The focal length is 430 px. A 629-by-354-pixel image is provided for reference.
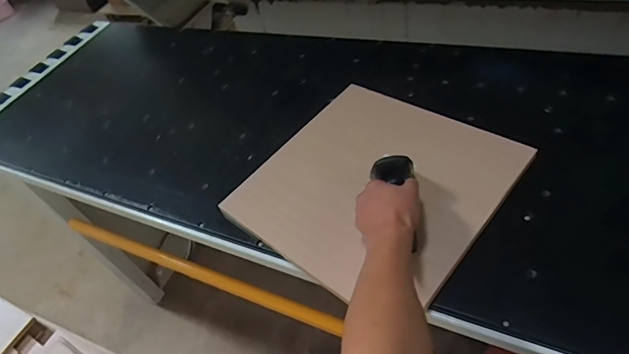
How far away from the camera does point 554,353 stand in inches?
20.17

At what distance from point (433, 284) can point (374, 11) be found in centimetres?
97.3

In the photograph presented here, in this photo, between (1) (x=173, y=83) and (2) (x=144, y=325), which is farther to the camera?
(2) (x=144, y=325)

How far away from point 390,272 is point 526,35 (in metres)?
0.99

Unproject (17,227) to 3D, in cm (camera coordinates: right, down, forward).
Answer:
(-167.3, 28.2, 239.7)

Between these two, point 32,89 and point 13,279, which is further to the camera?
point 13,279

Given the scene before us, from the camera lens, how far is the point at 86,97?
3.829 feet

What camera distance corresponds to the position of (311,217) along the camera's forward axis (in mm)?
689

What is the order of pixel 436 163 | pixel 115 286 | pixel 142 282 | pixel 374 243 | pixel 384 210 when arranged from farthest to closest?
pixel 115 286 > pixel 142 282 > pixel 436 163 > pixel 384 210 > pixel 374 243

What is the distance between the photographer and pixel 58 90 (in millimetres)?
1229

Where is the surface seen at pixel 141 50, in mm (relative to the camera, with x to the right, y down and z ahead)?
(-531, -390, 1306)

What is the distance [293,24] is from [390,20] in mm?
356

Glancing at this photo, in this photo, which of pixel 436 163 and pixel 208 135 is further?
pixel 208 135

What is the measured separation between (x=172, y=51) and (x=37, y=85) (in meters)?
0.43

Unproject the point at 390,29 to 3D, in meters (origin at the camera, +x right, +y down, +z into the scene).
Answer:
(0.236, -0.456, 1.316)

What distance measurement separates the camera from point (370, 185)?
60.2 cm

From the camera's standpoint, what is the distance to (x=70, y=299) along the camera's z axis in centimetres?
191.3

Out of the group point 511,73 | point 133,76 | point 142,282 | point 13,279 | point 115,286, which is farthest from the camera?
point 13,279

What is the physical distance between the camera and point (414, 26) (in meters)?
1.27

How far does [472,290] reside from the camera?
0.57m

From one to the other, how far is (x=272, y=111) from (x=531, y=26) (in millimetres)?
726

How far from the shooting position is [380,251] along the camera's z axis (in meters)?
0.48

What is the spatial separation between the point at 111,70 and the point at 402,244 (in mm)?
1099
